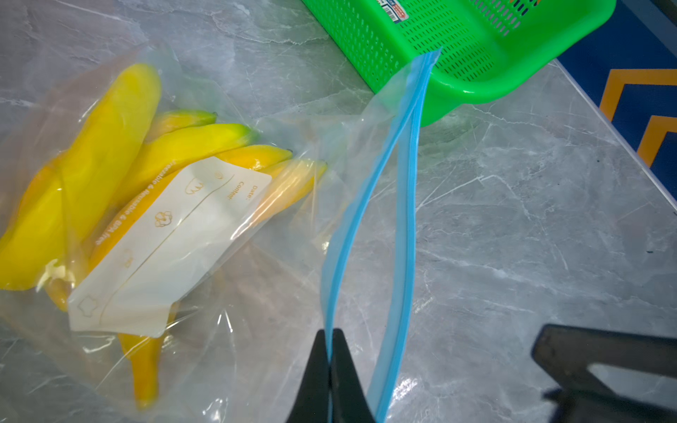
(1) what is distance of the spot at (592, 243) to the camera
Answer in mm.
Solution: 268
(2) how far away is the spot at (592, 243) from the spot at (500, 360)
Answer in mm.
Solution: 175
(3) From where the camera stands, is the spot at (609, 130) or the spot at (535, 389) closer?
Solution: spot at (535, 389)
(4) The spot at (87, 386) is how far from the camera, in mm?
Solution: 175
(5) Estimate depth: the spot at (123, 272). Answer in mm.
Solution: 142
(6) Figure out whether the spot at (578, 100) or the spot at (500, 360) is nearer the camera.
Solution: spot at (500, 360)
